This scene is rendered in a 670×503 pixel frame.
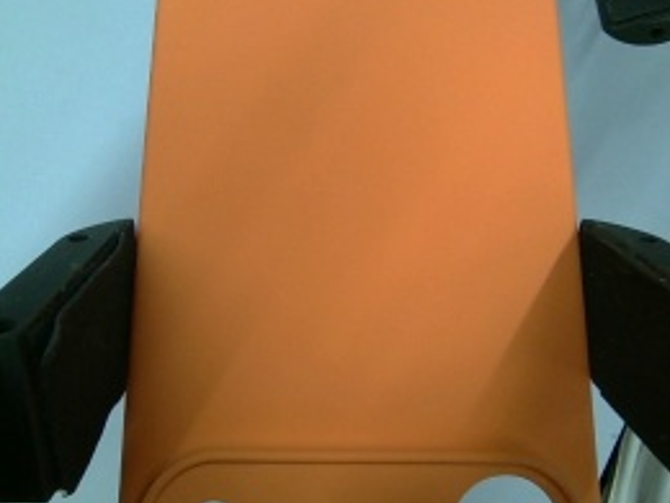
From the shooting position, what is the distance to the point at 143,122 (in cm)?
23.3

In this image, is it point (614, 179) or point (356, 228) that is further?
point (614, 179)

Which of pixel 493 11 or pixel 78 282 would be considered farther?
pixel 493 11

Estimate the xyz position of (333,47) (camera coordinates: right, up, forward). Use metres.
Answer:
(0.000, 0.035, 0.097)

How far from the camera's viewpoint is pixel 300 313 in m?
0.090

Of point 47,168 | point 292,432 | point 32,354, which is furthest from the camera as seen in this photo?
point 47,168

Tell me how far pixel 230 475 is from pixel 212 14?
0.077m

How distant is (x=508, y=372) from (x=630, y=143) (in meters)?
0.199

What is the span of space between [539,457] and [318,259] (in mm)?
47

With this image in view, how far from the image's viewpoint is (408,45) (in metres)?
0.097

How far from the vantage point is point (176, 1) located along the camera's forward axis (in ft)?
0.321

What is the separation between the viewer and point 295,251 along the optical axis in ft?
0.300

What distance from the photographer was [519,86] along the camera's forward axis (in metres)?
0.097

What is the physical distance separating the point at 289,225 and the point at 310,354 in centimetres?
2.1

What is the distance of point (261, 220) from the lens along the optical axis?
0.092 metres

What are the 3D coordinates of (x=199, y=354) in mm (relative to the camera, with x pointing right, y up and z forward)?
(-22, -16, 88)

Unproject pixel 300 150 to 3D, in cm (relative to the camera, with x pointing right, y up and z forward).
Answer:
(-0.6, 1.7, 9.4)

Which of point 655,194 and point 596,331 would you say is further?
point 655,194

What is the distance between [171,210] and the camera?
92 mm

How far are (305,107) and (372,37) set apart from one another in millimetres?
17

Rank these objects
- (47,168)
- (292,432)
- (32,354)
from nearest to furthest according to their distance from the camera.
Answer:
(32,354) → (292,432) → (47,168)

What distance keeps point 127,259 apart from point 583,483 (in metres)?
0.080

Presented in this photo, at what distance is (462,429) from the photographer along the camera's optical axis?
0.288ft
